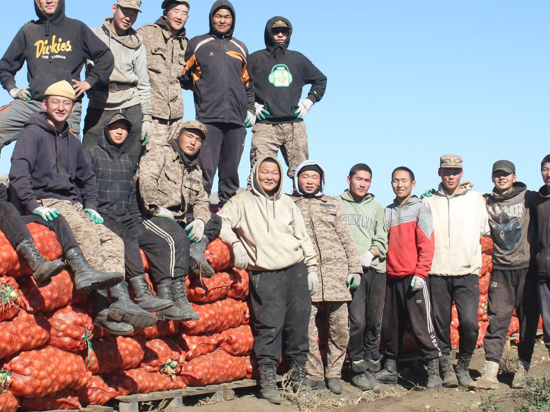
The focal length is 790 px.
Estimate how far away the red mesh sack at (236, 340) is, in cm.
751.2
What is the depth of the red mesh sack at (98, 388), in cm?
630.5
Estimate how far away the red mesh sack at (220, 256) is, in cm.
732.8
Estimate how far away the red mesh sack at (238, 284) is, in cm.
759.4
